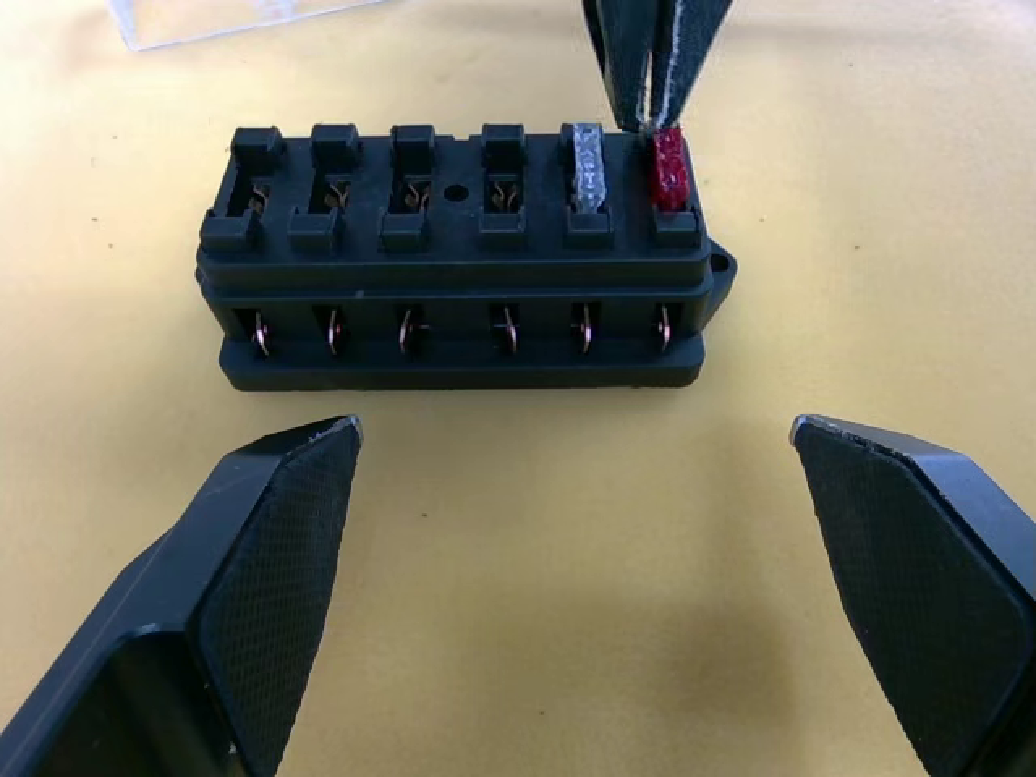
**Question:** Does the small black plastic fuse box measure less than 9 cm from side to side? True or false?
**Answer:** true

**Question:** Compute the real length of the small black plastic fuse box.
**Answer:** roughly 10.3 cm

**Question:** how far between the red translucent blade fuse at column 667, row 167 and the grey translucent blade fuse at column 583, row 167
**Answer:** roughly 1.6 cm

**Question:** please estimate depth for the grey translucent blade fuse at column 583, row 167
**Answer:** roughly 11.9 cm

